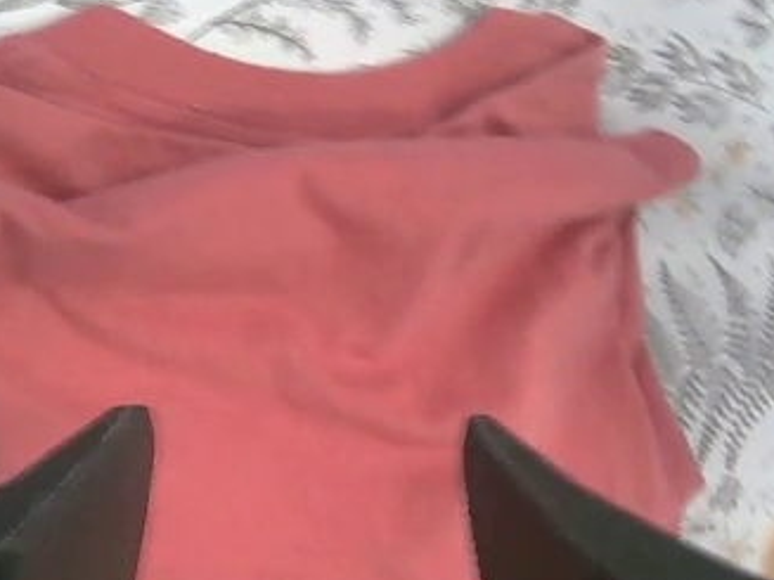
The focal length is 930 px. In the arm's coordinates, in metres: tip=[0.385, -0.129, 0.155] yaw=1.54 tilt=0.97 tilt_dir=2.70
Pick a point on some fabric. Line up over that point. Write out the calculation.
Fabric: pixel (318, 266)
Going straight down, the gripper lands at: (92, 380)
Gap right in the picture ≈ 0.068 m
Gap up in the picture ≈ 0.031 m
Picture right, in the arm's axes = (cos(yaw), sin(yaw)) = (cos(1.54), sin(1.54)) = (0.031, 1.000)
Picture up, in the arm's axes = (-sin(yaw), cos(yaw)) = (-1.000, 0.031)
Move = gap right · picture right + gap up · picture up = 0.068 · (0.031, 1.000) + 0.031 · (-1.000, 0.031) = (-0.029, 0.069) m
Goal = tip + move = (0.385, -0.129) + (-0.029, 0.069) = (0.356, -0.060) m
Length of the move = √((-0.029)² + 0.069²) = 0.075 m
Lined up to begin with (within 0.02 m)? 0.075 ≥ 0.02, so no
